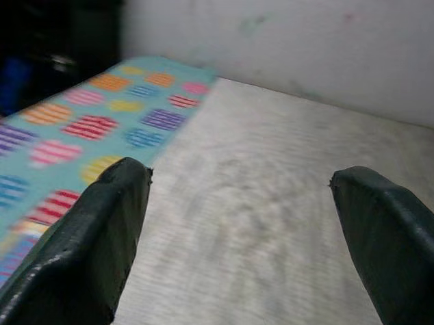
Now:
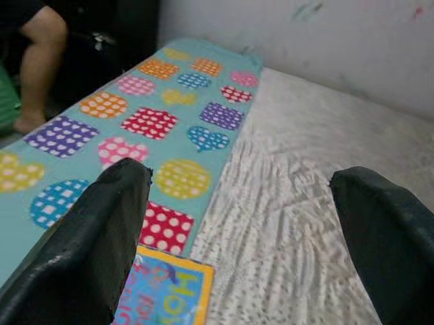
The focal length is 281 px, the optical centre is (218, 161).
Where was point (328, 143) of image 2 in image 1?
[267, 138]
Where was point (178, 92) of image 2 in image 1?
[125, 101]
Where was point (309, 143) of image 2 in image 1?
[246, 139]
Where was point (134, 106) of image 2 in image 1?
[78, 114]
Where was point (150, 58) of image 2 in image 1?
[102, 74]
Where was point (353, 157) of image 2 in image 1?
[289, 149]
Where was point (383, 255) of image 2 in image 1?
on the gripper
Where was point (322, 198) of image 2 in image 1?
[246, 184]
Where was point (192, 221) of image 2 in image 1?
hidden
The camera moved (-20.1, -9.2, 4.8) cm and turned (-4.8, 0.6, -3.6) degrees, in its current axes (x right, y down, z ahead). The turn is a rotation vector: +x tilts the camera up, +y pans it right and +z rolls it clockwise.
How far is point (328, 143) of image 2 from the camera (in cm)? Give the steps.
Same point in image 1: (267, 138)
Lens distortion: small
Corrected for the turn = (267, 138) rotated by (4.8, -0.6, 3.6) degrees = (267, 117)
Parallax in x = 267 − 328 = -61 px
Pixels from centre = 267 − 218 = 49 px
Depth = (focal length × move right − pixels from centre × move ahead) / parallax = (281 × (-20.1) − 49 × 4.8) / (-61) = (-5648.1 − 235.2) / (-61) = -5883.3 / (-61) = 96.4 cm
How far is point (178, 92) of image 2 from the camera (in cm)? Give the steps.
Same point in image 1: (125, 101)
Lens distortion: small
Corrected for the turn = (125, 101) rotated by (4.8, -0.6, 3.6) degrees = (124, 70)
Parallax in x = 124 − 178 = -54 px
Pixels from centre = 124 − 218 = -94 px
Depth = (focal length × move right − pixels from centre × move ahead) / parallax = (281 × (-20.1) − (-94) × 4.8) / (-54) = (-5648.1 − (-451.2)) / (-54) = -5196.9 / (-54) = 96.2 cm
